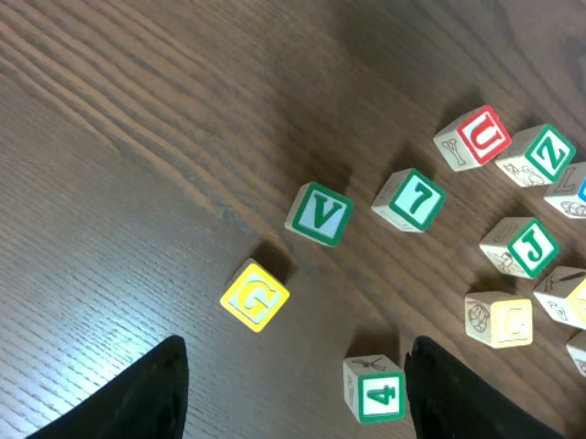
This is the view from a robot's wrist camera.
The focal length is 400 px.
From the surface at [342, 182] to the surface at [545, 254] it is 142 millimetres.
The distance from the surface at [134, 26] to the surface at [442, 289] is 269 millimetres.
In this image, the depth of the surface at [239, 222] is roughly 257 millimetres.
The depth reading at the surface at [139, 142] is 247 millimetres.
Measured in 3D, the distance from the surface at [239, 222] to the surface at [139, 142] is 80 millimetres.
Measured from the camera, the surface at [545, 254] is 259 millimetres away.
